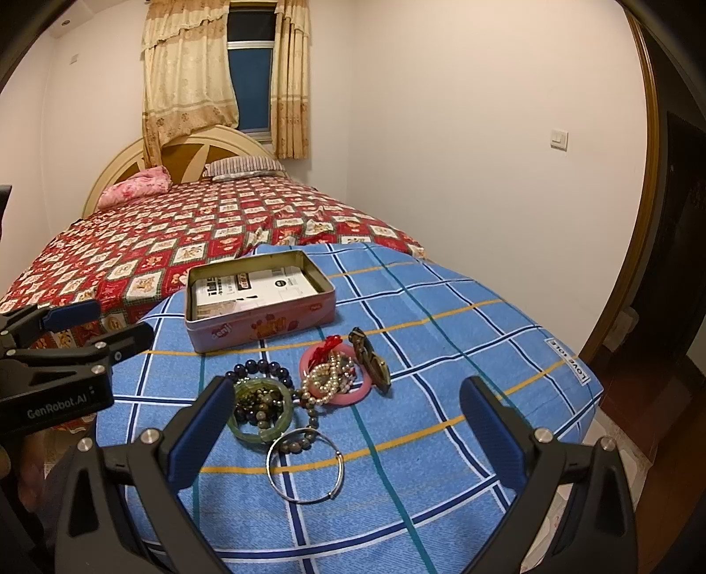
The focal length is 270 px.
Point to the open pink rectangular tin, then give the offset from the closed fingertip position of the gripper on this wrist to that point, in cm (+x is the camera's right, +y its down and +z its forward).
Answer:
(259, 323), offset (-10.5, -0.9, 19.1)

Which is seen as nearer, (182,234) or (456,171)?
(182,234)

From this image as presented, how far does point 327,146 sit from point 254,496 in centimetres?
270.7

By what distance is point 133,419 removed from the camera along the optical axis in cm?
19.4

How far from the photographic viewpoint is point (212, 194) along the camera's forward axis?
1.287 meters

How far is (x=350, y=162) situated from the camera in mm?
2408

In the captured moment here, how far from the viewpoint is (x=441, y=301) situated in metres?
0.406

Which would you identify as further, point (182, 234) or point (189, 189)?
point (189, 189)

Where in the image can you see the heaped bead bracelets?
(264, 404)

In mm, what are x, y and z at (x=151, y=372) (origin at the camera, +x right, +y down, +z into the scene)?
(-230, 85, 254)

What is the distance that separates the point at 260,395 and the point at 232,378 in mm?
50

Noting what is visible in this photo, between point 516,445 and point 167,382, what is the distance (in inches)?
12.62

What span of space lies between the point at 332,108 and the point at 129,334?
2716mm

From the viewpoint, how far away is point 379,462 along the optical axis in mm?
200

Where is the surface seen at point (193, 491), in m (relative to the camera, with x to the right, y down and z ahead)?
(-0.123, 0.155, 0.153)

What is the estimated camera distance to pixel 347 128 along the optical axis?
2.265 metres

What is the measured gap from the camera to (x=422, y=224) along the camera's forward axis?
1.750 meters

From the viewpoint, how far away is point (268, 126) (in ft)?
6.582

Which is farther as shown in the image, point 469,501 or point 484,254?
point 484,254
